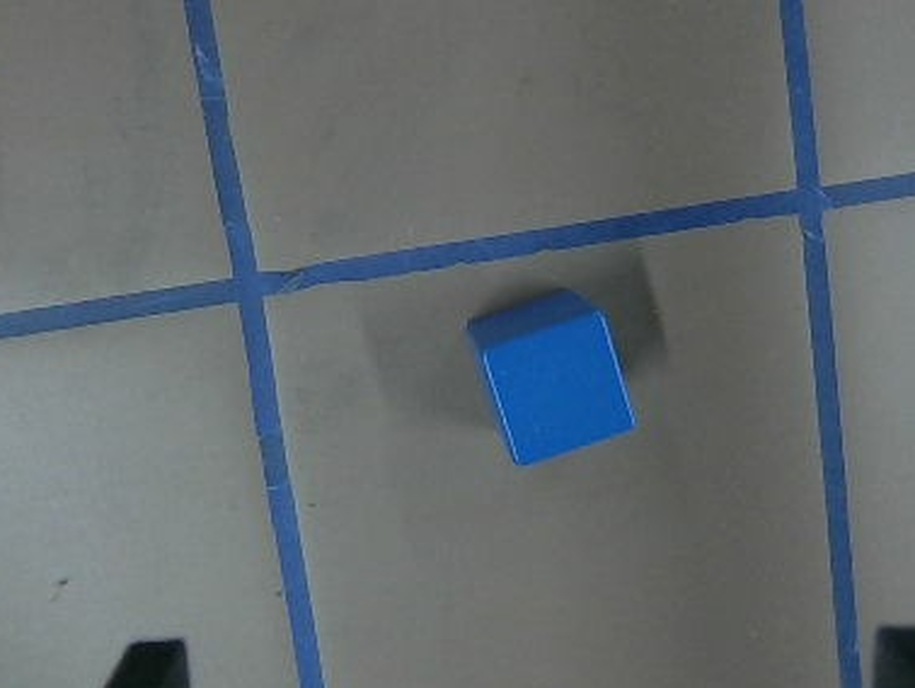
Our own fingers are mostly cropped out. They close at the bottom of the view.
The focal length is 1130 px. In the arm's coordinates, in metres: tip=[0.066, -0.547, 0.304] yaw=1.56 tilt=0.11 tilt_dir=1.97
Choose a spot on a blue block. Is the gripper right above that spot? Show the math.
Blue block: pixel (545, 350)
Where the gripper would land: (398, 345)
Error right in the picture ≈ 0.053 m
Error up in the picture ≈ 0.004 m
Picture right, in the arm's axes = (cos(yaw), sin(yaw)) = (cos(1.56), sin(1.56)) = (0.011, 1.000)
Picture up, in the arm's axes = (-sin(yaw), cos(yaw)) = (-1.000, 0.011)
Move = error right × picture right + error up × picture up = 0.053 × (0.011, 1.000) + 0.004 × (-1.000, 0.011) = (-0.003, 0.053) m
Target = tip + move = (0.066, -0.547) + (-0.003, 0.053) = (0.063, -0.494) m
Length of the move = √((-0.003)² + 0.053²) = 0.053 m
Lined up (within 0.02 m)? 0.053 ≥ 0.02, so no
